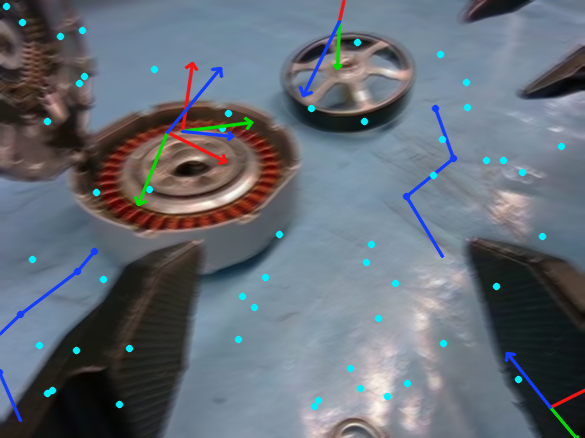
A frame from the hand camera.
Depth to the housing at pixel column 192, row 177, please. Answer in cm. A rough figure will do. 17
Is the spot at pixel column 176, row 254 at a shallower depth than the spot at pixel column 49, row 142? Yes
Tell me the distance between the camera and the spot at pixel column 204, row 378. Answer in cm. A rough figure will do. 14
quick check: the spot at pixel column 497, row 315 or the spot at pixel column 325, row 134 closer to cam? spot at pixel column 497, row 315
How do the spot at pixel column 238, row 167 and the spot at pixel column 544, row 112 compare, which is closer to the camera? spot at pixel column 238, row 167
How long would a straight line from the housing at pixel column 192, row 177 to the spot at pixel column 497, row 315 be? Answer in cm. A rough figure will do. 13
